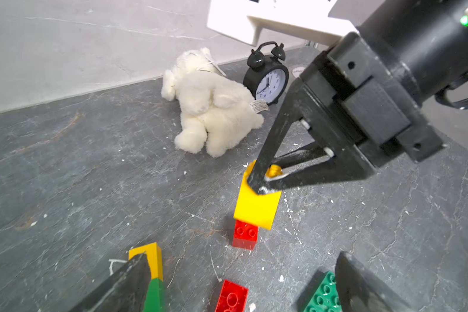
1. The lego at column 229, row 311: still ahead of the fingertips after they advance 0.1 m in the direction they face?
No.
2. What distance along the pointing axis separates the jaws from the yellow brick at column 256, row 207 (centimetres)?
About 6.0 cm.
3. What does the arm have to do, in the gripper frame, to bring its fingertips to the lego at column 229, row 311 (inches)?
0.6 in to the left, 6.6 in down and 2.6 in forward.
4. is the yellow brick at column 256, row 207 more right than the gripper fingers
Yes.
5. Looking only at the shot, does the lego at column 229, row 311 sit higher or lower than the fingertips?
Lower.
